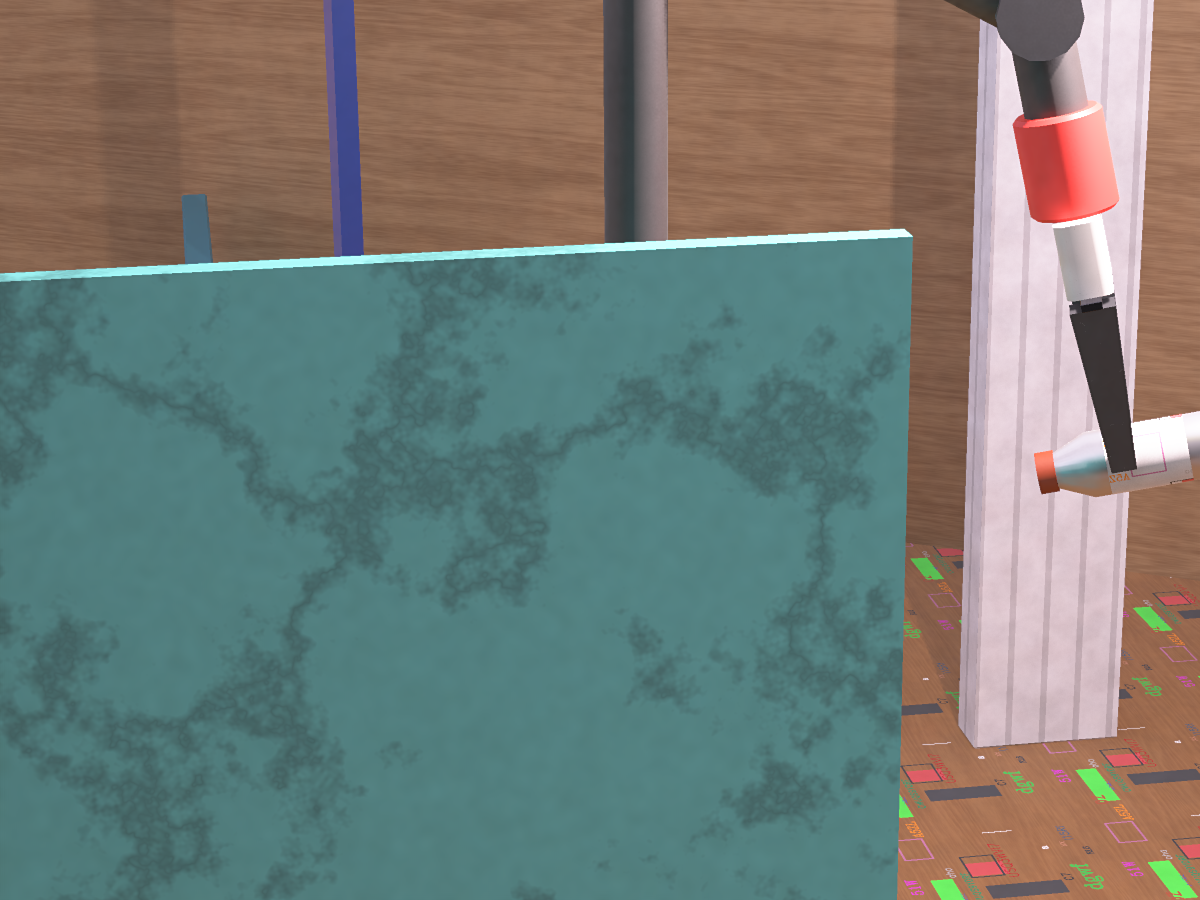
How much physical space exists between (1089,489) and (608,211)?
39.3 centimetres

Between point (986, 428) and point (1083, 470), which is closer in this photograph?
point (1083, 470)

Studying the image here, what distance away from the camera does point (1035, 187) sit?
6.091ft

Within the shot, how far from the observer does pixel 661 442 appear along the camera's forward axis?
163.7 cm

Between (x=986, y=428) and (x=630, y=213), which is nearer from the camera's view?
(x=630, y=213)

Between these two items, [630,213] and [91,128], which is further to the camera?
[91,128]

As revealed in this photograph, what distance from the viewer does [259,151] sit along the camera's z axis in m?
5.331

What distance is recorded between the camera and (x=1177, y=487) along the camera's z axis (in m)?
4.771

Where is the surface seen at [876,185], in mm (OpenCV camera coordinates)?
(493, -472, 4835)

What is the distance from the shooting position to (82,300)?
5.102ft

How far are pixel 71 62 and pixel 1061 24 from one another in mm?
3917

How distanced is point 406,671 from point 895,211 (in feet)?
10.800

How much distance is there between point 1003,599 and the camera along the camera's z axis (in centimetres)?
405.8

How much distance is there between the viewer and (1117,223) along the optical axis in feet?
12.813

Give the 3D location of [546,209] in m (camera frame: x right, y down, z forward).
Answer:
(-0.101, -0.454, 5.113)

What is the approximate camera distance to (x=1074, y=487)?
1921mm

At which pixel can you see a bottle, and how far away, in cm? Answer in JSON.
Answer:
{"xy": [1154, 454], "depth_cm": 189.6}
